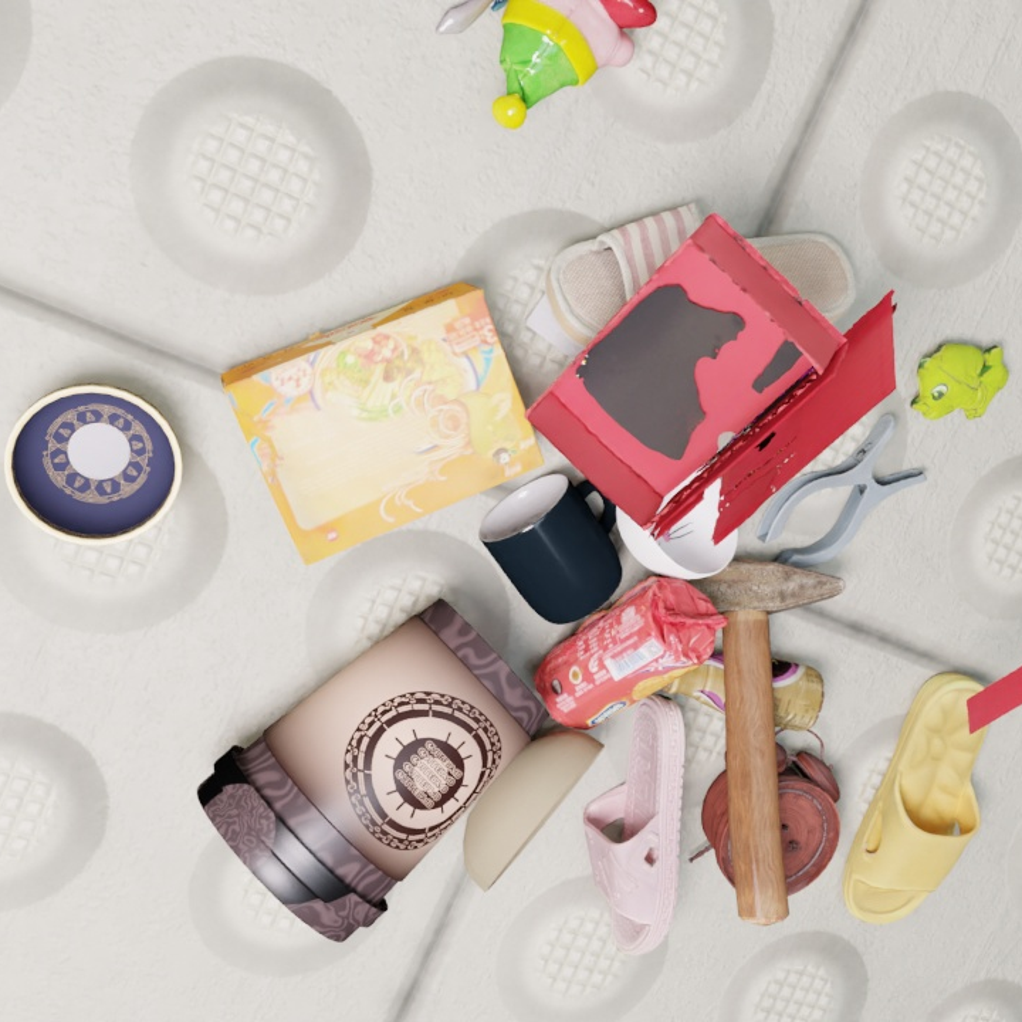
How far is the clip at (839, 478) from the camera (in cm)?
116.3
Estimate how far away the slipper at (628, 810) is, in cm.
112.9
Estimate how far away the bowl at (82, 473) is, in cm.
92.0
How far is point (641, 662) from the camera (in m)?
1.023
